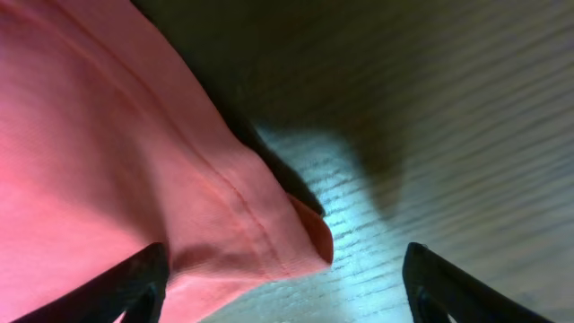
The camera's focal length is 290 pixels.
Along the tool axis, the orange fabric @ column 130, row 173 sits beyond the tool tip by 0.6 centimetres.
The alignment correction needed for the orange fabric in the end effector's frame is 4.7 centimetres to the left and 3.1 centimetres up.
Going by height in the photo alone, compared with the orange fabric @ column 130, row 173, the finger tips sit lower.
